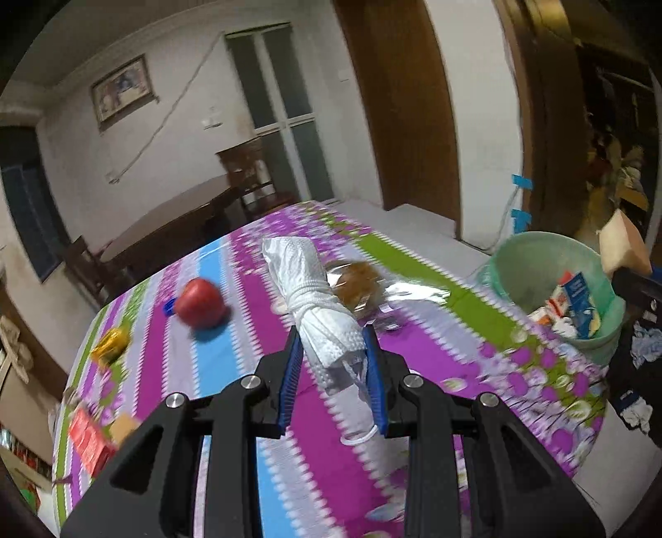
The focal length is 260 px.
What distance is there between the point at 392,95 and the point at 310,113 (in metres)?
0.88

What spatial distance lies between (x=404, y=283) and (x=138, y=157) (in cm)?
239.7

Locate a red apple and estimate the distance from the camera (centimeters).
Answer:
(201, 304), 30.7 centimeters

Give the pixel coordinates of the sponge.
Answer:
[625, 246]

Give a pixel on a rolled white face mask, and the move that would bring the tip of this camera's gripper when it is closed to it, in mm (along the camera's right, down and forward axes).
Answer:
(315, 298), offset (-8, -23, -14)

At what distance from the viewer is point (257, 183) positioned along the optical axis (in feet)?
7.10

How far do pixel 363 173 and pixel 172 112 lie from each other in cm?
190.1

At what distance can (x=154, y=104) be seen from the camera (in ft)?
4.59

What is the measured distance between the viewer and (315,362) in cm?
10.4

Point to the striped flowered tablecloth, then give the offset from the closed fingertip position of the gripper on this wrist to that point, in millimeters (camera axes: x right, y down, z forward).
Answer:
(232, 356), offset (-123, 66, 150)

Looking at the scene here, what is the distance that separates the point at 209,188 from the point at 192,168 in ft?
2.24

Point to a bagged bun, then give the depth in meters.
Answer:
(356, 279), 0.283 meters

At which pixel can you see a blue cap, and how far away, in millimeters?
(169,306), 402 millimeters

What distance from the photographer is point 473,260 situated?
4.709ft

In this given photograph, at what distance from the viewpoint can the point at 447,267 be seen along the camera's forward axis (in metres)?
1.44

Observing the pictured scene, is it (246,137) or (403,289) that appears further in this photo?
(246,137)

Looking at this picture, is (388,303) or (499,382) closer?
(499,382)

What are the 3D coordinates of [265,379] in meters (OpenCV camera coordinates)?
(-0.024, 0.037, 0.081)

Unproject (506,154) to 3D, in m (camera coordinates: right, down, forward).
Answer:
(0.896, -0.615, 0.978)

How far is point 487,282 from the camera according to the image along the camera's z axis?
11.84 inches

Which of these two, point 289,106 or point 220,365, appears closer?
point 220,365

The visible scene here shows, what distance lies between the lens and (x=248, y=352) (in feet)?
0.92

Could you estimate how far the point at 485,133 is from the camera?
1.03 meters
